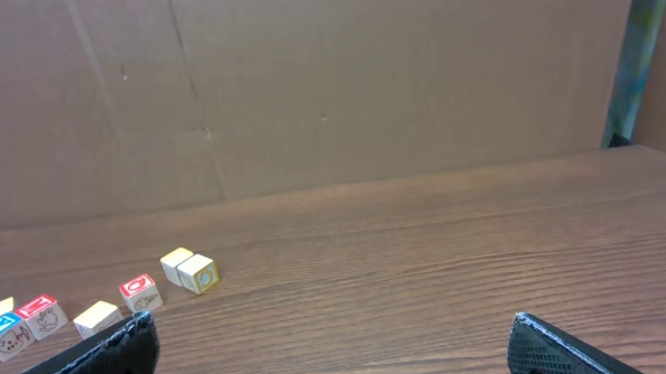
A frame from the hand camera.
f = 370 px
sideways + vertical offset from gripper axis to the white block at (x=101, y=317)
225 millimeters left, 179 millimeters down

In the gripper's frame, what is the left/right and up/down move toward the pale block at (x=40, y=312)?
303 millimeters left, 192 millimeters down

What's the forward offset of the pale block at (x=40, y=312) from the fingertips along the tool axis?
around 217 millimeters

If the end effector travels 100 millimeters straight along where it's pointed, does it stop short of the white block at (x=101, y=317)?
yes

